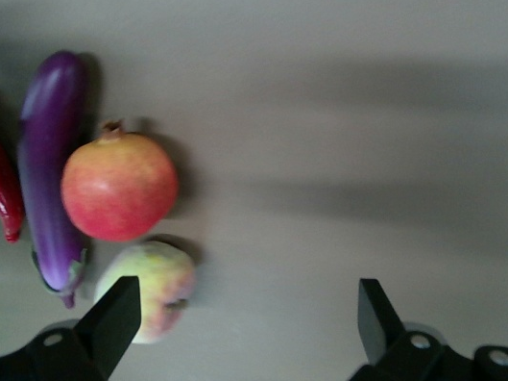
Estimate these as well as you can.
If this photo were flipped upside down, would the peach appear below the pomegranate?
no
Does the left side of the frame lie nearer to the pomegranate than the right side does?
yes
